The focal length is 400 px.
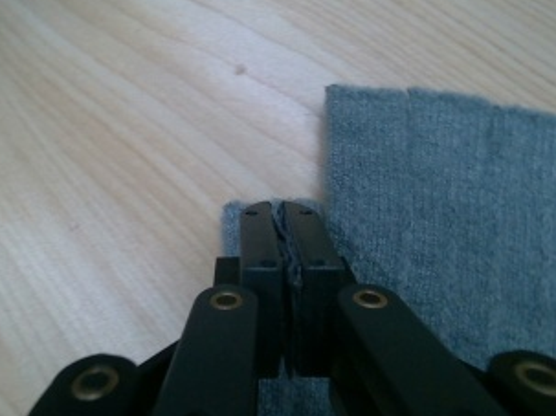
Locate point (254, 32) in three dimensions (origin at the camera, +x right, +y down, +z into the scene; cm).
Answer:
(-0.9, -6.1, 13.8)

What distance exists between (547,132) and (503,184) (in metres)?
0.018

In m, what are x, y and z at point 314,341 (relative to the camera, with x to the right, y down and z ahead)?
(0.007, 0.025, 0.076)

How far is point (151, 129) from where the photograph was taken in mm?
128

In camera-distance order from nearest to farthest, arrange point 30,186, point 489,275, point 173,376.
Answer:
point 173,376, point 489,275, point 30,186

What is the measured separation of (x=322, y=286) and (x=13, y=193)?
0.346ft

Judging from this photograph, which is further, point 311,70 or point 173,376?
point 311,70

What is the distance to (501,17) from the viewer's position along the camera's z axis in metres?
0.141

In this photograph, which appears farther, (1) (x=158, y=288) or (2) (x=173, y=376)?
(1) (x=158, y=288)

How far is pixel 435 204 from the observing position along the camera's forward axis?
100 mm

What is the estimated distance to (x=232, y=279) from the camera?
0.081 meters

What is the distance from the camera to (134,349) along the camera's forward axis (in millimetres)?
109

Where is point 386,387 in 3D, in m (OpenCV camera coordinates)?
(0.014, 0.024, 0.054)

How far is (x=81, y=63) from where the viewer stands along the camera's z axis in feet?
0.440

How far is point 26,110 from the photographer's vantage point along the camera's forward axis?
0.129 metres

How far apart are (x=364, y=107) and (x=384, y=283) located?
1.88 inches

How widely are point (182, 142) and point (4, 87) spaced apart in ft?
0.226

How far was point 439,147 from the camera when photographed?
0.105 meters

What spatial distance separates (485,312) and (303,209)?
4.7 cm

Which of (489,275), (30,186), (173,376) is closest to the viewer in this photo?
(173,376)

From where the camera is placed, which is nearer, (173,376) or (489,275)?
(173,376)

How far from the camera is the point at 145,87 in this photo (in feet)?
0.432

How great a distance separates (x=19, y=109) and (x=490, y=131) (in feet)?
0.477
